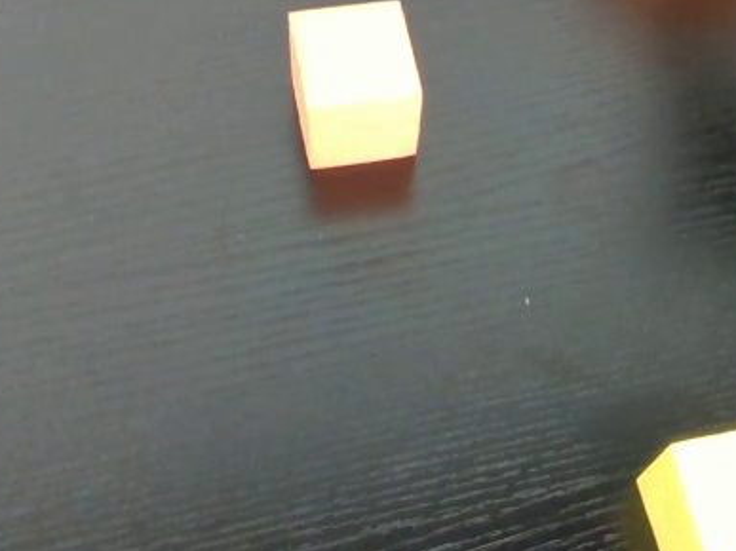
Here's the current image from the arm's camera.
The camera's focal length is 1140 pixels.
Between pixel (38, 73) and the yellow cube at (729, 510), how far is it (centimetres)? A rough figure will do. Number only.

27

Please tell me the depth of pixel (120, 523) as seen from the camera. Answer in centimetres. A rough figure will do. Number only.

33

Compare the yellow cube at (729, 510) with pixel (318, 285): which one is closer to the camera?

yellow cube at (729, 510)

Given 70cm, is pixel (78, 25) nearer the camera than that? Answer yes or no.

Yes

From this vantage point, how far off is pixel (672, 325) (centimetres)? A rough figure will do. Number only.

36

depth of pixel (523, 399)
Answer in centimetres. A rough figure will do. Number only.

35

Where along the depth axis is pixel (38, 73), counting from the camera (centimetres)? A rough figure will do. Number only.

40

